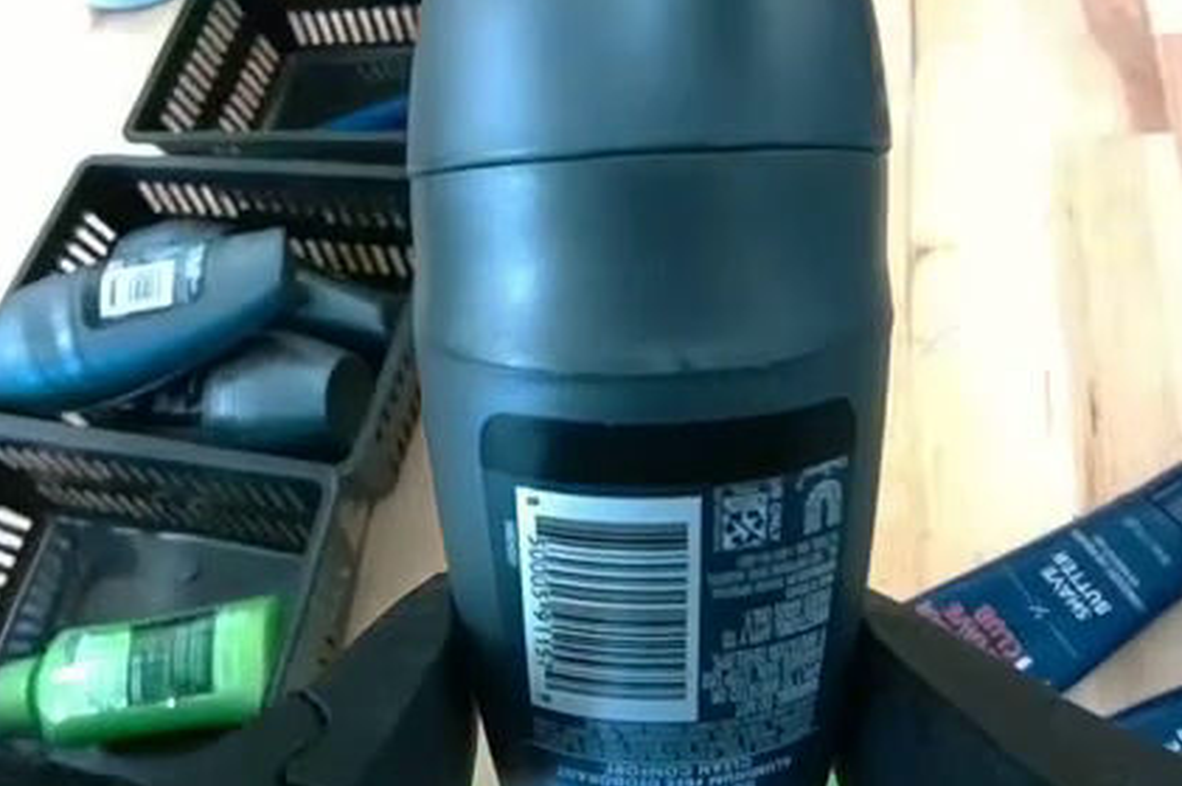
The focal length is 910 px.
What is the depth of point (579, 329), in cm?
6.9
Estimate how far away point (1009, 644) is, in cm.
24.6
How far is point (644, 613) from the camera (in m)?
0.075
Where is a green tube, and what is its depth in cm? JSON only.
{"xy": [138, 680], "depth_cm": 27.7}
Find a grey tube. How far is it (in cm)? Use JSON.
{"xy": [658, 366], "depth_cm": 6.8}
